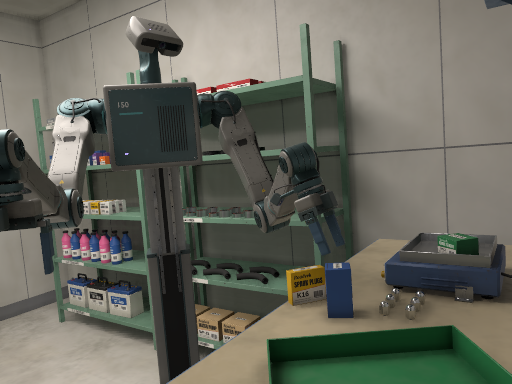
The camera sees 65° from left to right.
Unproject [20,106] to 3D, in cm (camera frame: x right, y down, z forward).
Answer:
(-215.3, -78.2, 370.1)

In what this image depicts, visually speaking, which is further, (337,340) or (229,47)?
(229,47)

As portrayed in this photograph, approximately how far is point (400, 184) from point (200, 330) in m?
1.492

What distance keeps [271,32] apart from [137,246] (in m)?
2.035

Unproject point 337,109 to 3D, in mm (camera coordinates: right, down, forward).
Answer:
(454, -460, 2255)

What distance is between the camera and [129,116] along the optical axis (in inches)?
50.17

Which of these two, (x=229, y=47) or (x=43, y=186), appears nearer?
(x=43, y=186)

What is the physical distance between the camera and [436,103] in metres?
2.016

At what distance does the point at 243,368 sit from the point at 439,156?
1661mm

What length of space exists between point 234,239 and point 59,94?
2314mm

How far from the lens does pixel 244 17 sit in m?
2.578

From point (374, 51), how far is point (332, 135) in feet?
1.631

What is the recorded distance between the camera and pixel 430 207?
6.847 ft

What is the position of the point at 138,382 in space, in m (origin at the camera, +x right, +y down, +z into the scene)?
(-0.684, 1.108, 2.354)

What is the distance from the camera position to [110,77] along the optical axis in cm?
336.4

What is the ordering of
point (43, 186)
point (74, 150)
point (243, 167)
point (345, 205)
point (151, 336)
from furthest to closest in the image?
point (151, 336), point (345, 205), point (243, 167), point (74, 150), point (43, 186)

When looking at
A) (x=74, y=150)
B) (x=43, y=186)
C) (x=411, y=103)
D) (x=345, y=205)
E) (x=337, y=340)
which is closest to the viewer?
(x=337, y=340)

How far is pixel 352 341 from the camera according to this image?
0.775m

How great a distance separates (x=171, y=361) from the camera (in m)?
1.560

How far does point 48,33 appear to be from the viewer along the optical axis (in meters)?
3.782

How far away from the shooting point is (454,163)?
78.80 inches

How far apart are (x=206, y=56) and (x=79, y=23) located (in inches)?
58.78

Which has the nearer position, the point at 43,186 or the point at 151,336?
the point at 43,186
